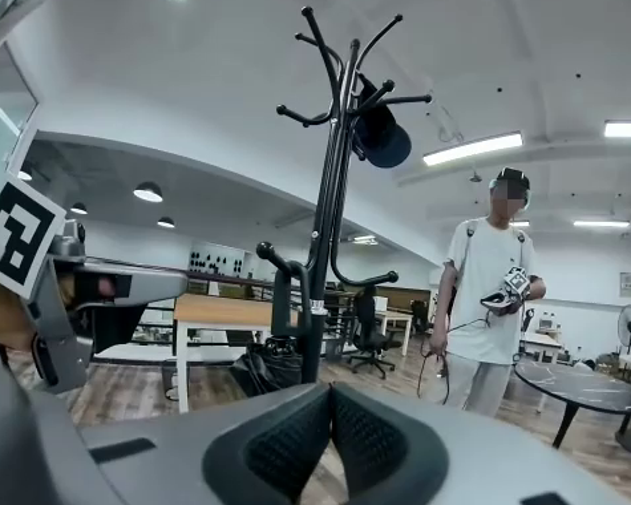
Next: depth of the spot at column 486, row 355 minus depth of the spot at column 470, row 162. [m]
Approximately -2.06 metres.
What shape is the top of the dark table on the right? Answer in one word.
Round
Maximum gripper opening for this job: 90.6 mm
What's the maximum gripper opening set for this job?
90.6 mm
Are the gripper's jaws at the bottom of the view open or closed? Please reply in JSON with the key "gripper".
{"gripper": "closed"}
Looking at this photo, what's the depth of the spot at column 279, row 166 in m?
Approximately 2.76 metres.
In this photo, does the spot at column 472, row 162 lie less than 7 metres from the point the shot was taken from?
Yes.
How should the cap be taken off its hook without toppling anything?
Lift it gently up and off the hook.
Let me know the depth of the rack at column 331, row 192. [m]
Approximately 0.37 metres.
